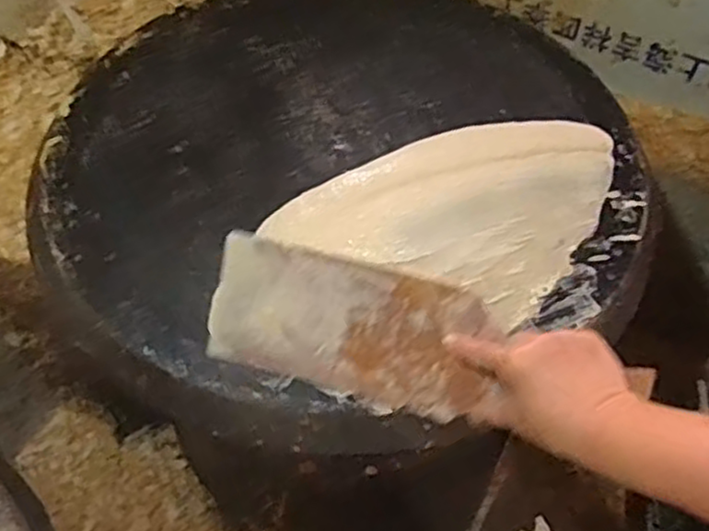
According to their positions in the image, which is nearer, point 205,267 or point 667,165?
point 205,267

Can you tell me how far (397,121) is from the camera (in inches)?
29.50

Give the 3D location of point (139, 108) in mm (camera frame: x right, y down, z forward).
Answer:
(-222, -163, 757)

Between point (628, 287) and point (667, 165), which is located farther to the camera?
point (667, 165)

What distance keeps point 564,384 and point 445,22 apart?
1.734ft

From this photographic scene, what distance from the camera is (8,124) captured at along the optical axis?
909 mm

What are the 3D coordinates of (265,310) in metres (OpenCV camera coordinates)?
(-0.073, 0.037, 0.598)

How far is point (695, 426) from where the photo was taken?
0.417 metres

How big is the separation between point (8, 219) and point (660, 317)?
2.992ft

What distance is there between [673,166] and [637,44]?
0.630 ft

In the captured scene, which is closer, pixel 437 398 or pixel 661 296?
pixel 437 398

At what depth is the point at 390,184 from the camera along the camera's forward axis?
27.24 inches

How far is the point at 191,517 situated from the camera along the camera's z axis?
1.166 meters

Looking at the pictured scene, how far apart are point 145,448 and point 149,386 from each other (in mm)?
643

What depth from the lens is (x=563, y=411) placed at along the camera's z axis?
0.453m

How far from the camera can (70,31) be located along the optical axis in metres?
0.981

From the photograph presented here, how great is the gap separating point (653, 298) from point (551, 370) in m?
0.720

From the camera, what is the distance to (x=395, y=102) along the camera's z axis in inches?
30.12

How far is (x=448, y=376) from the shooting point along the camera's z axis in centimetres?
55.4

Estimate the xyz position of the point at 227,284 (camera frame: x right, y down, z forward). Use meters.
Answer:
(-0.104, 0.016, 0.600)

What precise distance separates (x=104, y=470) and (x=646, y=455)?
3.098ft

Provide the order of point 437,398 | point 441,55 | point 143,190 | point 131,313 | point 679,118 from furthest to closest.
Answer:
point 679,118, point 441,55, point 143,190, point 131,313, point 437,398

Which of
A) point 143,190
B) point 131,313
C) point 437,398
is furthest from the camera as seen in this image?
point 143,190
